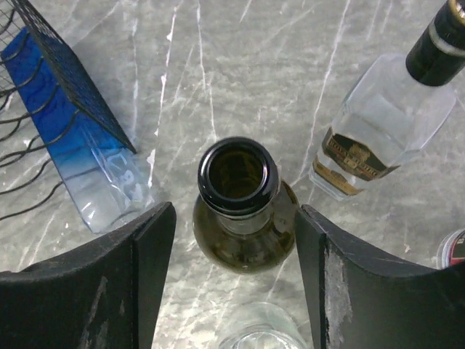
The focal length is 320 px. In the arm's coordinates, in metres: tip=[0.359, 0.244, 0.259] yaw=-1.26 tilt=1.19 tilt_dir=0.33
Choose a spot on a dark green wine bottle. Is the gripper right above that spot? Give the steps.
Dark green wine bottle: at (238, 174)
Spot straight below the gripper: (234, 212)
Offset right in the picture ≈ 0.003 m
Offset up in the picture ≈ 0.007 m
Picture right, in the arm's axes = (cos(yaw), sin(yaw)) = (cos(-1.26), sin(-1.26)) = (0.306, -0.952)
Picture up, in the arm's axes = (-sin(yaw), cos(yaw)) = (0.952, 0.306)
Move = offset right · picture right + offset up · picture up = 0.003 · (0.306, -0.952) + 0.007 · (0.952, 0.306) = (0.008, -0.001) m
New position = tip + move = (0.359, 0.244) + (0.008, -0.001) = (0.367, 0.243) m
Distance to move = √(0.008² + (-0.001)²) = 0.008 m
Lined up (within 0.02 m)? 0.008 < 0.02, so yes
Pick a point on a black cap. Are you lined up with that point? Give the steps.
Black cap: at (436, 54)
Spot straight below the gripper: (234, 212)
Offset right in the picture ≈ 0.105 m
Offset up in the picture ≈ 0.081 m
Picture right, in the arm's axes = (cos(yaw), sin(yaw)) = (cos(-1.26), sin(-1.26)) = (0.306, -0.952)
Picture up, in the arm's axes = (-sin(yaw), cos(yaw)) = (0.952, 0.306)
Move = offset right · picture right + offset up · picture up = 0.105 · (0.306, -0.952) + 0.081 · (0.952, 0.306) = (0.109, -0.075) m
New position = tip + move = (0.359, 0.244) + (0.109, -0.075) = (0.468, 0.169) m
Distance to move = √(0.109² + (-0.075)²) = 0.132 m
Lined up (within 0.02 m)? 0.132 ≥ 0.02, so no
